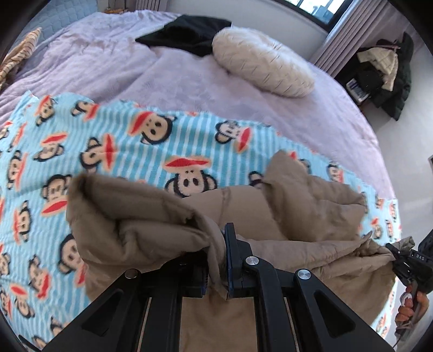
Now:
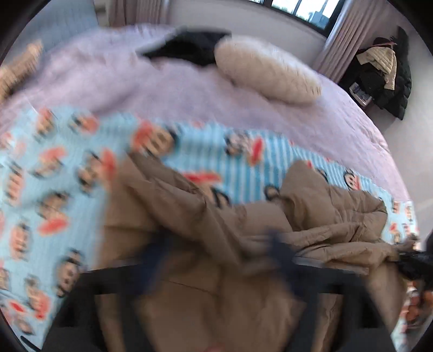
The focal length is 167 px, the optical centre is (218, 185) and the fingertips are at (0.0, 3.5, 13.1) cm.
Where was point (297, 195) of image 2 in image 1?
[277, 182]
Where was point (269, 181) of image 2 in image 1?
[254, 168]
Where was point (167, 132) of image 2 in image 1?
[163, 119]
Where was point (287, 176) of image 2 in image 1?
[270, 164]
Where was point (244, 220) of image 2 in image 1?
[228, 201]
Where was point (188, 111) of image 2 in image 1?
[183, 100]
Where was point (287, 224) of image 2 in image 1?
[267, 207]
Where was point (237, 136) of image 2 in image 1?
[227, 125]
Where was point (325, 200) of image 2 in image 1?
[304, 189]
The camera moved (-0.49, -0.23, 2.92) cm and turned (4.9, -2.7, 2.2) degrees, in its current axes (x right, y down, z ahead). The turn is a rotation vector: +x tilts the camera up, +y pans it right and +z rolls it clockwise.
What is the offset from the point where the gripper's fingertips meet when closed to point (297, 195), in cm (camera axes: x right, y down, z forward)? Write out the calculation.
Same point in image 1: (277, 182)
Lens distortion: too large to triangulate
Depth by eye ≈ 18.2 cm
Right of the camera ≈ 9.3 cm
Down from the camera ≈ 1.3 cm
Offset = (right, down, depth) − fingertips = (9.3, 1.3, 18.2) − (0.0, 3.5, 13.1) = (9.3, -2.2, 5.1) cm
If I closed now, would that point be between the fingertips? no
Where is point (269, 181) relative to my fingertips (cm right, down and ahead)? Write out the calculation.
Same point in image 1: (254, 168)
Lens distortion: small
With the camera's turn undone = (254, 168) rotated by (-4.9, 2.7, -2.2) degrees = (262, 181)
Shift in x = 262 − 269 = -7 px, too small to triangulate
Depth by eye ≈ 24.7 cm
Right of the camera ≈ 7.9 cm
Down from the camera ≈ -0.5 cm
Offset = (right, down, depth) − fingertips = (7.9, -0.5, 24.7) − (0.0, 3.5, 13.1) = (7.9, -4.0, 11.6) cm
If I closed now, would that point be between the fingertips? no
